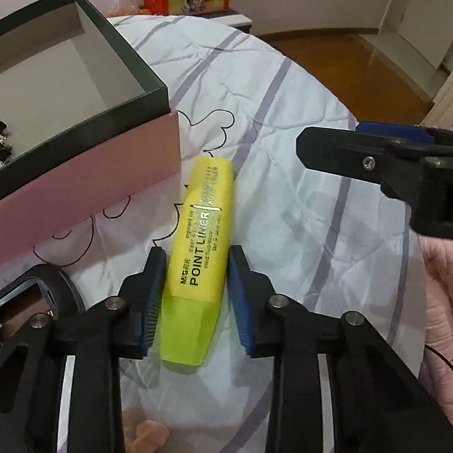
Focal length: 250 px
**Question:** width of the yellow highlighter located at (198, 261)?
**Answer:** About 2.4 centimeters across.

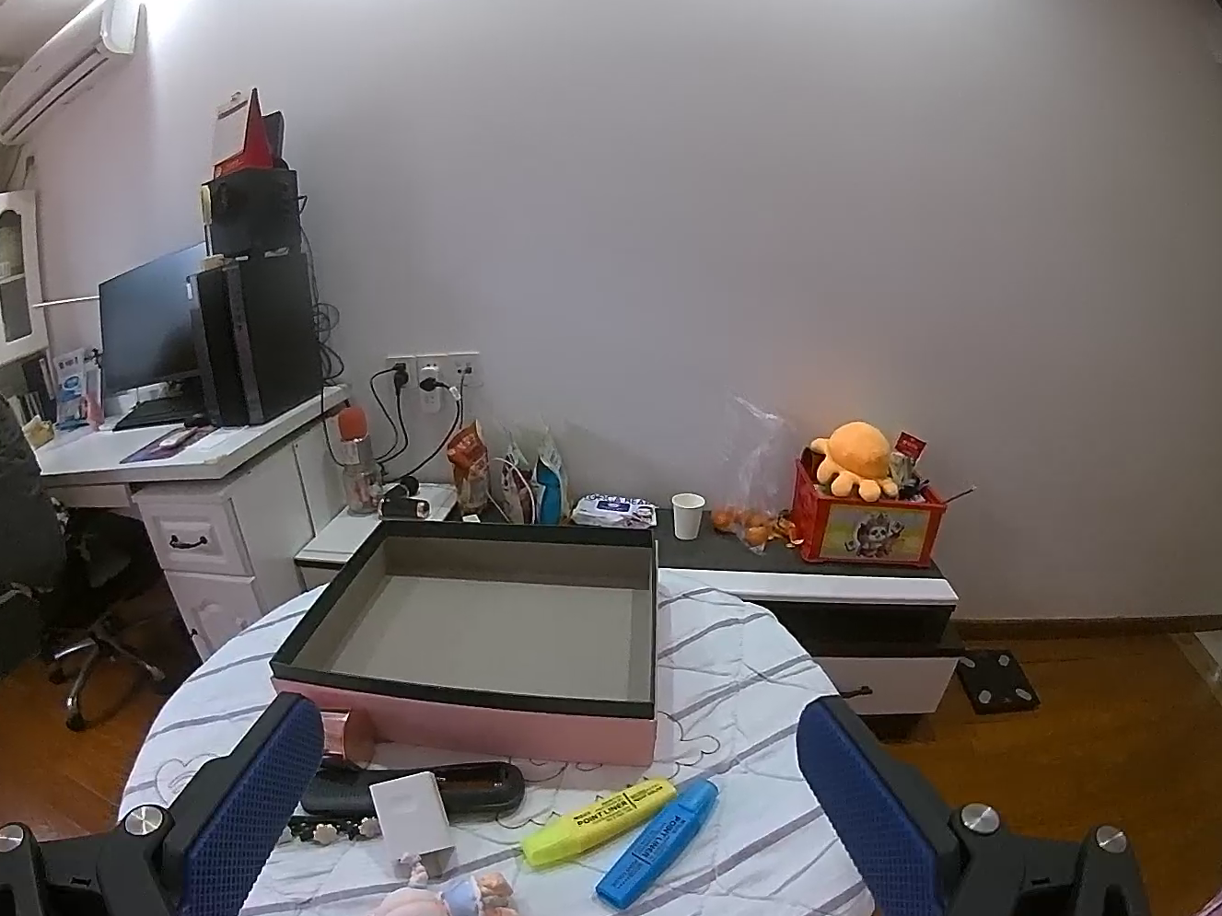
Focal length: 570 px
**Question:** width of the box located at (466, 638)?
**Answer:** About 30.1 centimeters across.

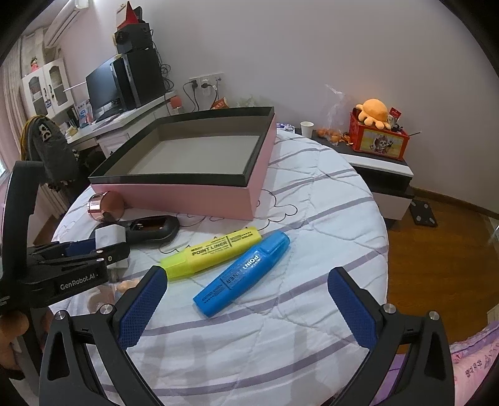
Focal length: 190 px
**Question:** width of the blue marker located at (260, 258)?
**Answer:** About 2.6 centimeters across.

